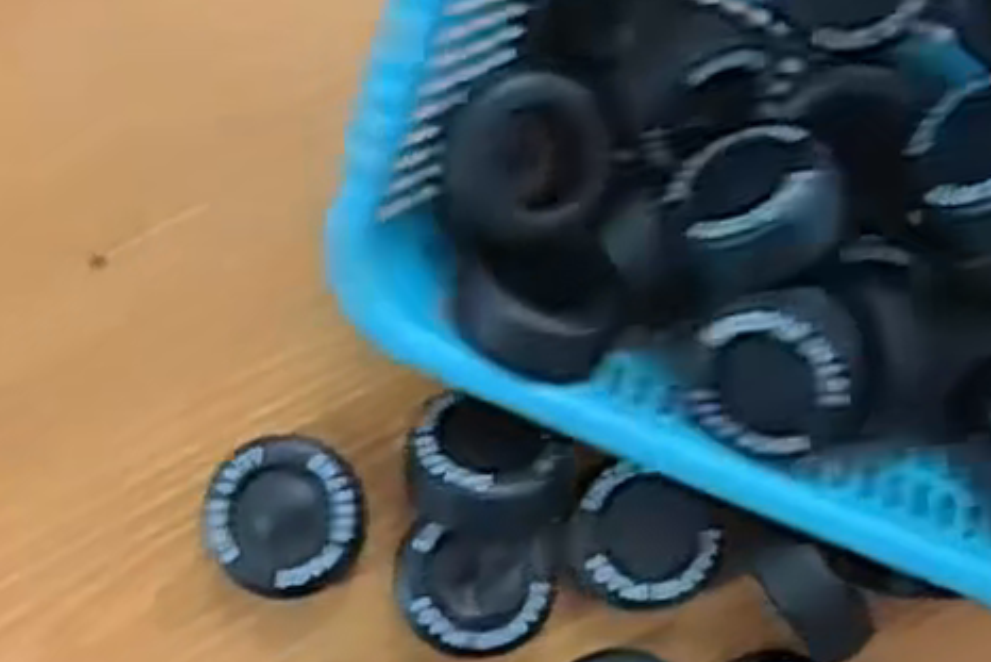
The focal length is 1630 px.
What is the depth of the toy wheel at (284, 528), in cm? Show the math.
Opposite edges: (284, 435), (284, 602)
True size: about 5.4 cm
Size in pixels = 602 - 435 = 167 px
Depth = focal length * true size / size in pixels = 1630 * 5.4 / 167 = 52.7 cm
